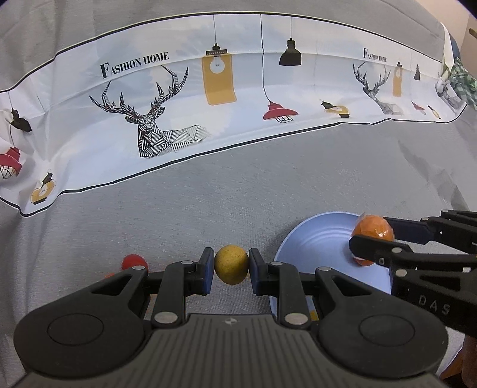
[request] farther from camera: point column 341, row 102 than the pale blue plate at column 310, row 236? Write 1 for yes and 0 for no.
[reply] 1
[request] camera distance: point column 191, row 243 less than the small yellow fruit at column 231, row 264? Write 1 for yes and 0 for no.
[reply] 0
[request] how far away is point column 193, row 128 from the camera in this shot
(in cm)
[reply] 37.5 cm or so.
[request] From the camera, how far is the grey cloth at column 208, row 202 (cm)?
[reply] That's 29.4 cm.
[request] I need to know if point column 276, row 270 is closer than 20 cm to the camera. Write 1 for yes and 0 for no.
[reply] 1
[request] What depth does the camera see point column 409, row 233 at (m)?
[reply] About 0.143 m from the camera.
